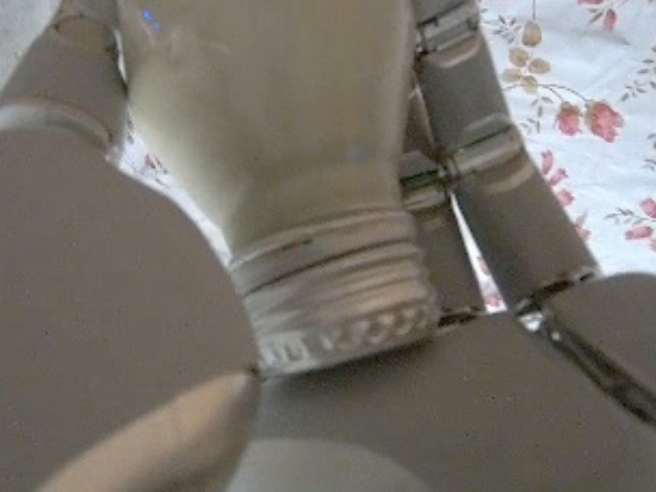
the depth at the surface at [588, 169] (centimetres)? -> 57.0 centimetres
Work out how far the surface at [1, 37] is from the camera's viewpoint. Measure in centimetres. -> 77.2 centimetres
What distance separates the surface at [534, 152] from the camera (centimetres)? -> 58.9 centimetres
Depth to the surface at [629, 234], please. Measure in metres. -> 0.573 metres
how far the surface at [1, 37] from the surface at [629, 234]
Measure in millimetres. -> 985 millimetres
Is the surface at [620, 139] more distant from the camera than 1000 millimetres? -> no
